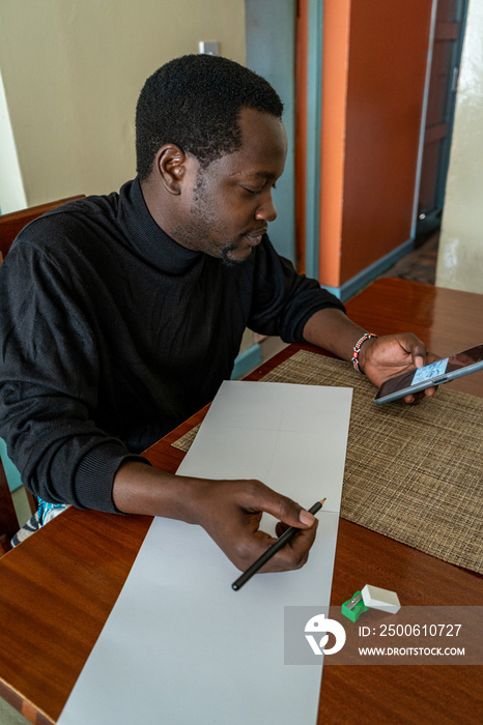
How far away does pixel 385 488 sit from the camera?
0.73 metres

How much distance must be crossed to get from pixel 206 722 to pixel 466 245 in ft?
6.13

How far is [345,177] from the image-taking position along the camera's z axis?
116 inches

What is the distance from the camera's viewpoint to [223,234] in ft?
2.94

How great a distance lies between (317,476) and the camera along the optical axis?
29.5 inches

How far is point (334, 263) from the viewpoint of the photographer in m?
3.13

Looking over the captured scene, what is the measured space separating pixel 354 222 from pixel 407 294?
77.5 inches

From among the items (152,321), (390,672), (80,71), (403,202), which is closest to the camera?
(390,672)

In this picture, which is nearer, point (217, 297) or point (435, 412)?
point (435, 412)

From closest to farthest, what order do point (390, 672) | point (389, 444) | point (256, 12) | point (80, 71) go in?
point (390, 672)
point (389, 444)
point (80, 71)
point (256, 12)

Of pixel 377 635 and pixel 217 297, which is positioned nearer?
pixel 377 635

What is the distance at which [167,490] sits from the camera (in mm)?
662

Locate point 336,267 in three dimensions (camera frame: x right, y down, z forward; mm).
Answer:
(520, -520, 3137)

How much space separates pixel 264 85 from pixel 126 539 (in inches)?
25.9

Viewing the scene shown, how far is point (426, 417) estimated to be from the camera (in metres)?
0.87

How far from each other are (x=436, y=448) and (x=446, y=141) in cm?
392

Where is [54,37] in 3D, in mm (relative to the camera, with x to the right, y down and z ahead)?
(-440, -763, 1345)

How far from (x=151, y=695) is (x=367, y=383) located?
0.62 meters

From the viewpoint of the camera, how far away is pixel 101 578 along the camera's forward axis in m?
0.61

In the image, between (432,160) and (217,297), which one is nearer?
(217,297)

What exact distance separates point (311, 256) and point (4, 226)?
2311 mm

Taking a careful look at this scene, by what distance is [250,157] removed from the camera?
808 mm

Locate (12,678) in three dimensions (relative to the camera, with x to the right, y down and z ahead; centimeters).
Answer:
(-21, 29, 52)
